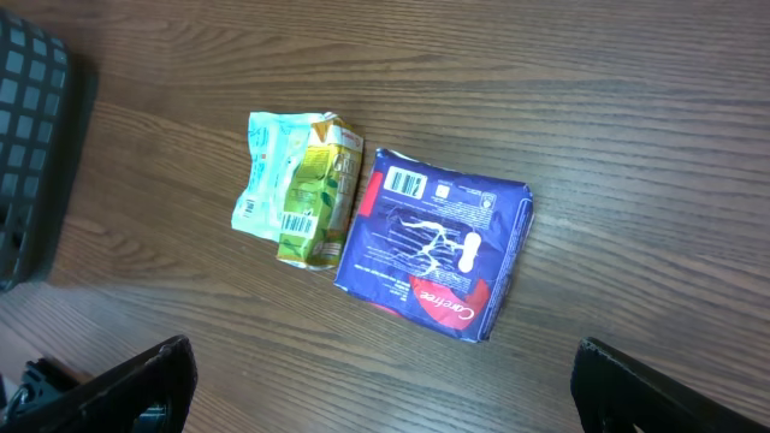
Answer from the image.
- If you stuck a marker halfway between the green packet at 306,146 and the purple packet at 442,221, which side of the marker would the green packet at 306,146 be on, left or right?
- left
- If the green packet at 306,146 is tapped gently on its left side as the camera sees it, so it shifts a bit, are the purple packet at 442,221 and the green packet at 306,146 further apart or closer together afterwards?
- closer together
